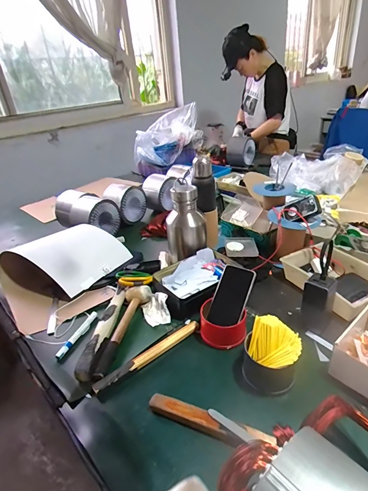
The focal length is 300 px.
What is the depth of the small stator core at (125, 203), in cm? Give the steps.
Opposite edges: (102, 197), (145, 197)
True size across the view ≈ 17.7 cm
Size in the image = 145 - 102 = 43 px
Depth = focal length * true size / size in the image = 300 * 17.7 / 43 = 123.5 cm
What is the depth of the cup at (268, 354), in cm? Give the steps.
Opposite edges: (271, 314), (271, 395)
True size across the view ≈ 15.4 cm
Size in the image = 395 - 314 = 81 px
Depth = focal length * true size / size in the image = 300 * 15.4 / 81 = 57.0 cm
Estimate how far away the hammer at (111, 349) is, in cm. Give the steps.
Opposite edges: (147, 285), (92, 378)
True size across the view ≈ 24.9 cm
Size in the image = sqrt((147 - 92)^2 + (378 - 285)^2) = 108 px
Depth = focal length * true size / size in the image = 300 * 24.9 / 108 = 69.2 cm
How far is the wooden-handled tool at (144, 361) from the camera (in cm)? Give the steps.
Opposite edges: (92, 392), (198, 324)
True size across the view ≈ 26.6 cm
Size in the image = sqrt((198 - 92)^2 + (392 - 324)^2) = 126 px
Depth = focal length * true size / size in the image = 300 * 26.6 / 126 = 63.3 cm
